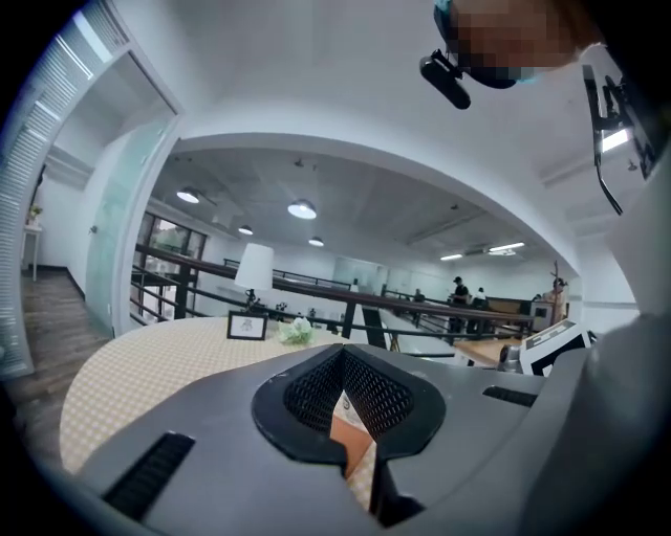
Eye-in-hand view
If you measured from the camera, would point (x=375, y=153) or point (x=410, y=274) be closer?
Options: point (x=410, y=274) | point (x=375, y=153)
point (x=375, y=153)
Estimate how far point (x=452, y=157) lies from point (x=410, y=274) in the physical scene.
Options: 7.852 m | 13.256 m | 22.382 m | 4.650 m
4.650 m
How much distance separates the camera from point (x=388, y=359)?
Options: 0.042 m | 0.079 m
0.079 m
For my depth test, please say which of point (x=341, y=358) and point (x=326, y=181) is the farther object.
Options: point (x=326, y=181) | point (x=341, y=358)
point (x=326, y=181)
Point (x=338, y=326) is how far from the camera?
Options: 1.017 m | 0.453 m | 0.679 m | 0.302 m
1.017 m
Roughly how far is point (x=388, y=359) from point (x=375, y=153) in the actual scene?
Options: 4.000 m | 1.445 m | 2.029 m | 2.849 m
1.445 m
